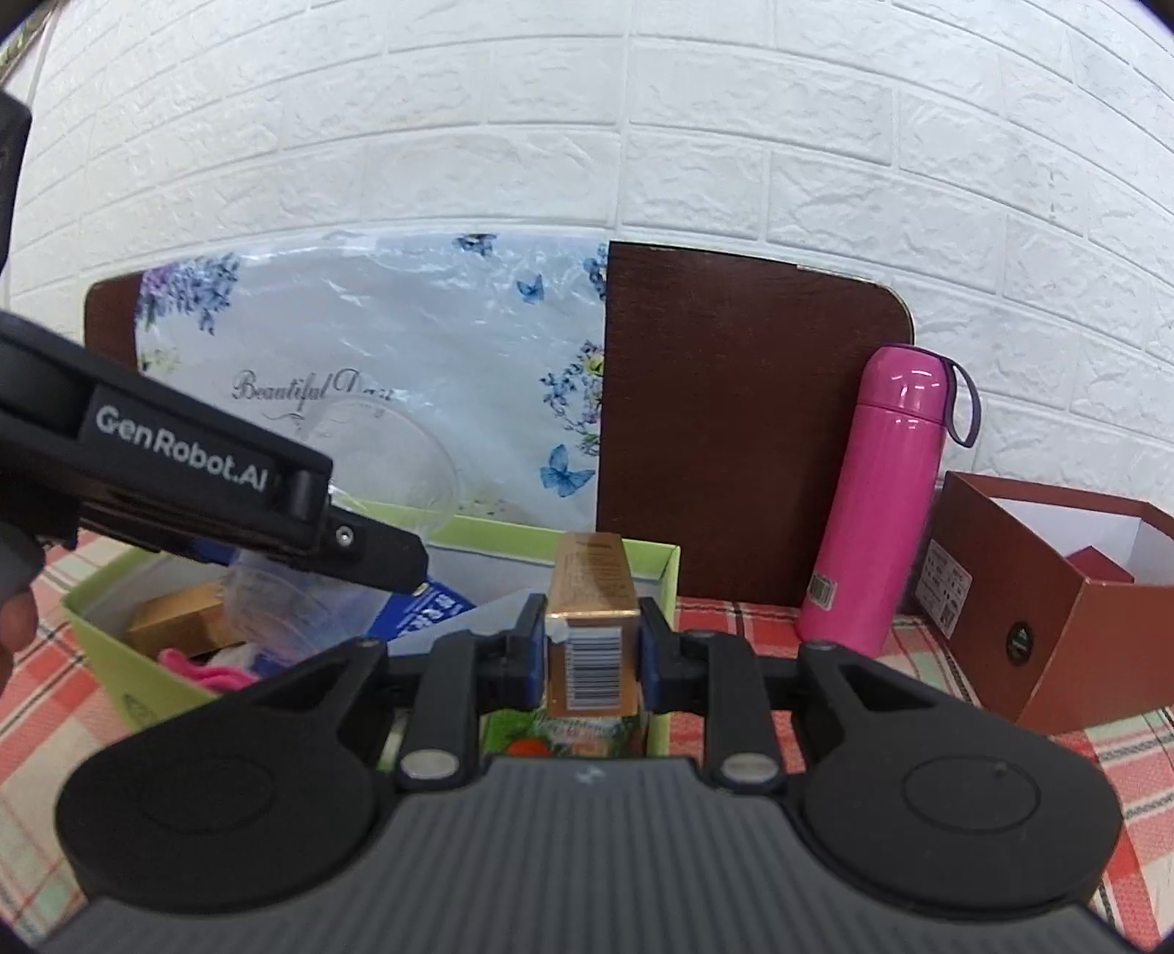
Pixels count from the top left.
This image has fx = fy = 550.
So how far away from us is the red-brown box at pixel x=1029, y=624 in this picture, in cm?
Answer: Around 22.3 centimetres
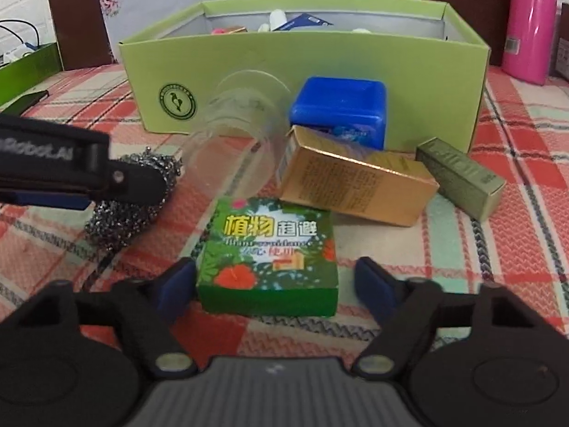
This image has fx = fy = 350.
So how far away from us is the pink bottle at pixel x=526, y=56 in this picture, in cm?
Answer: Around 31.1 centimetres
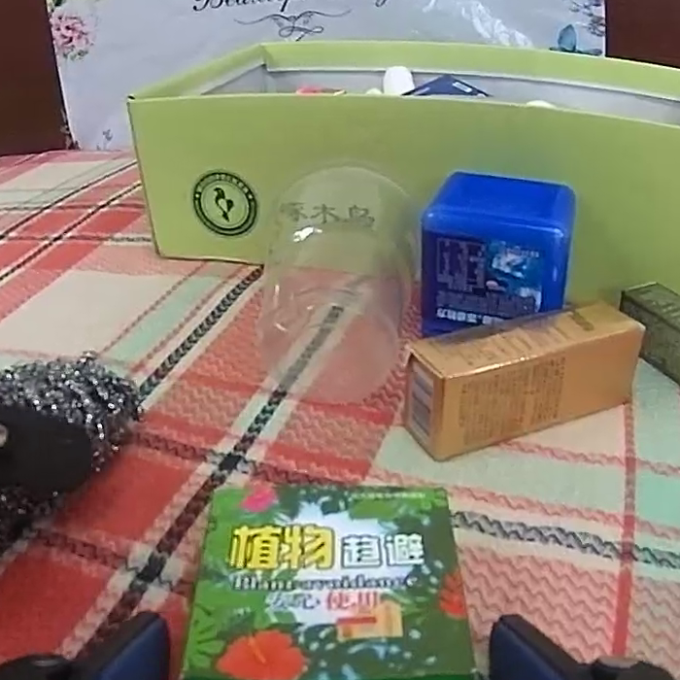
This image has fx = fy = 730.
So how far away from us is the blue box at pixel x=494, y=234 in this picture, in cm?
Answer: Around 24.3 centimetres
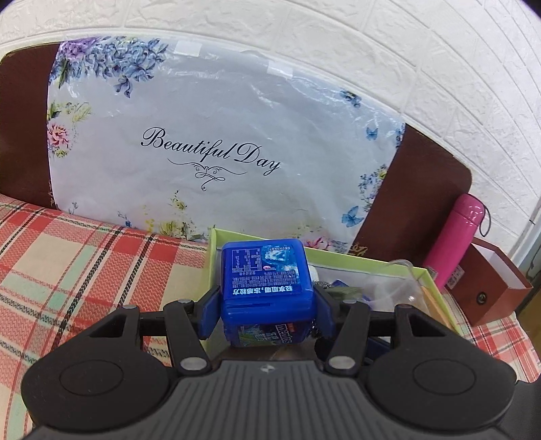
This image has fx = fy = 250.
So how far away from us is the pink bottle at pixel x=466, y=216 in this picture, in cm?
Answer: Around 33.2 centimetres
